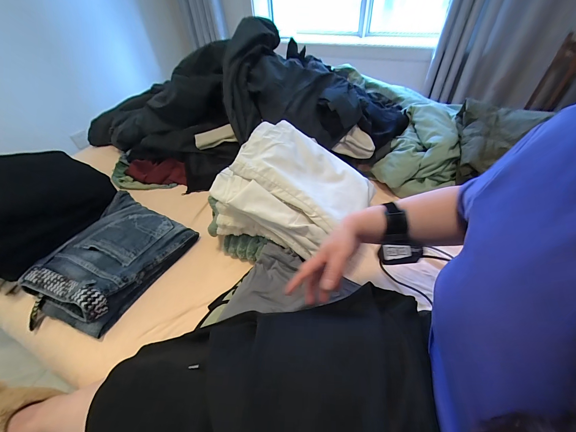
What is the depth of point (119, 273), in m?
0.572
